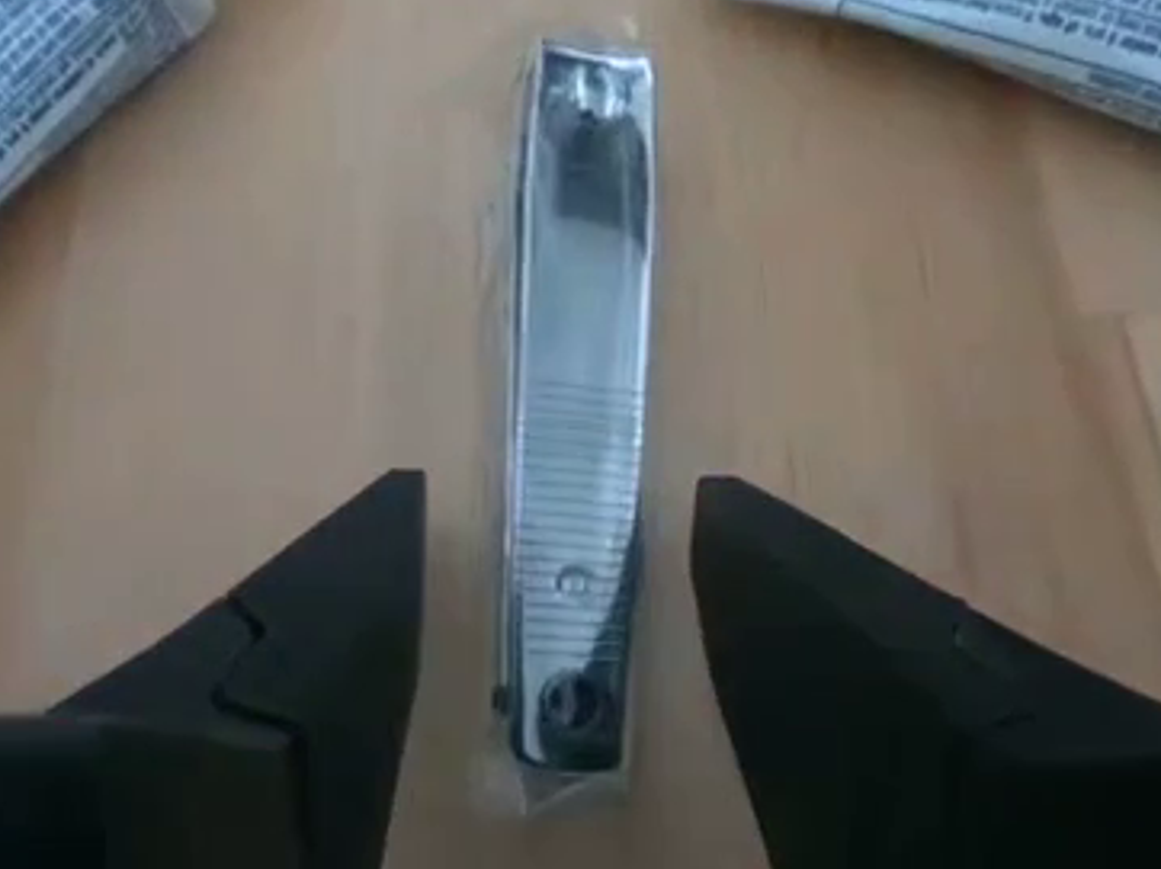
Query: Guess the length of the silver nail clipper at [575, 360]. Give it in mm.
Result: 79 millimeters
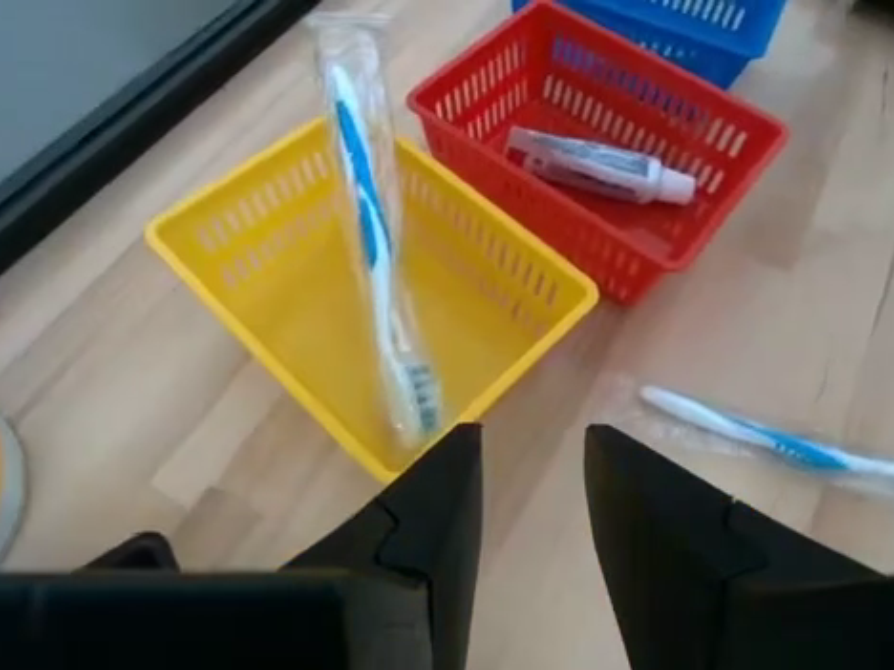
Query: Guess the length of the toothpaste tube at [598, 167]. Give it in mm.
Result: 101 millimeters
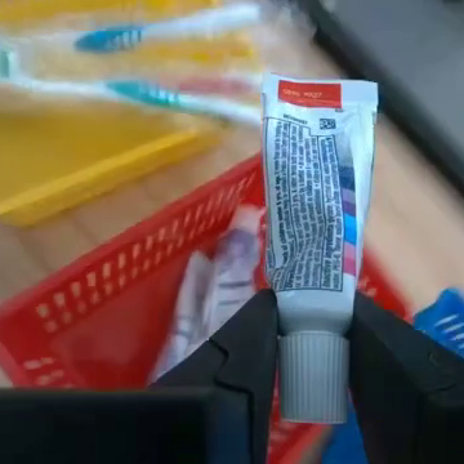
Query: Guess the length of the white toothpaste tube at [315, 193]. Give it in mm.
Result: 85 millimeters
